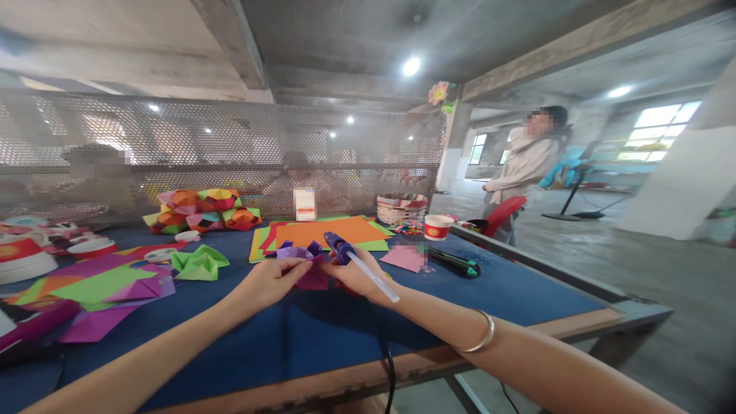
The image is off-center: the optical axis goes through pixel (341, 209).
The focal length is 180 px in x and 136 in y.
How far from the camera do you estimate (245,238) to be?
1.778 ft

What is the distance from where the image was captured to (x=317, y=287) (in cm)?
28.0

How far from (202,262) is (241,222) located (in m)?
0.240

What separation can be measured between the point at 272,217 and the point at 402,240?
0.479 m

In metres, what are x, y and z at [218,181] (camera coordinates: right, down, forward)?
(-1.786, -0.541, 2.647)

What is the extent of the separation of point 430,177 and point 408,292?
68.3 centimetres

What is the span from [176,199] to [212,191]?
3.57 inches

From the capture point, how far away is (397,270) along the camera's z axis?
0.366 m

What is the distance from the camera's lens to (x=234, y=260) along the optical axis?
0.409 meters

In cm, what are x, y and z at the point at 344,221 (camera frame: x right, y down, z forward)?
(0.9, 5.2, 64.4)

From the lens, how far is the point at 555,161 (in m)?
1.161

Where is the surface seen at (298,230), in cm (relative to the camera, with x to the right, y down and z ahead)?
(-13.7, 8.6, 57.3)

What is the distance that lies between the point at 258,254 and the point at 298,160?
3.649 ft

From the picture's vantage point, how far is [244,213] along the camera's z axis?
0.570 m

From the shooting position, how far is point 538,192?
1.395 metres

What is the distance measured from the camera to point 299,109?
16.497ft

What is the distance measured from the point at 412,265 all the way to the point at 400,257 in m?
0.039

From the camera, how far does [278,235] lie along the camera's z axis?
53.3 centimetres
